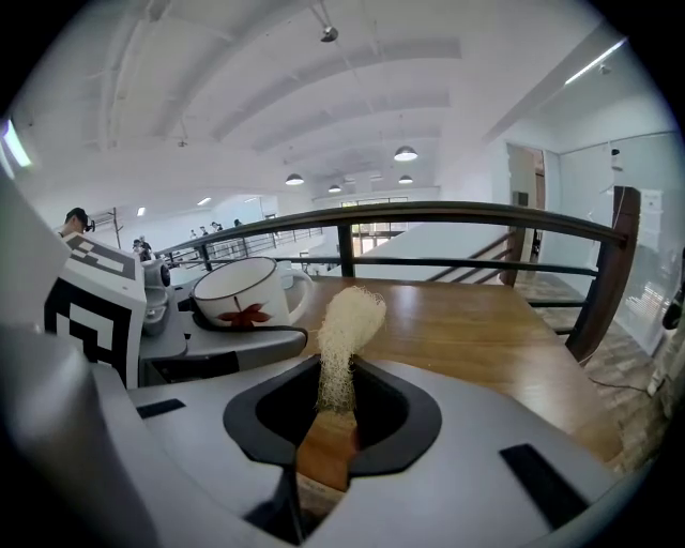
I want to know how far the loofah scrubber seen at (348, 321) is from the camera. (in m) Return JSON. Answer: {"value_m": 0.107}
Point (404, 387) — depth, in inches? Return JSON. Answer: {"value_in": 2.4}
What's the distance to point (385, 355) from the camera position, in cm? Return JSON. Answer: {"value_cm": 28.2}
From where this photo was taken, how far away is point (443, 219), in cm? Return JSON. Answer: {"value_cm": 53.6}
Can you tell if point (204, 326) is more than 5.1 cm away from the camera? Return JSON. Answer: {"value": true}
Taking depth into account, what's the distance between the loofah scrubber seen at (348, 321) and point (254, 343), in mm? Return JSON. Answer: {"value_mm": 70}
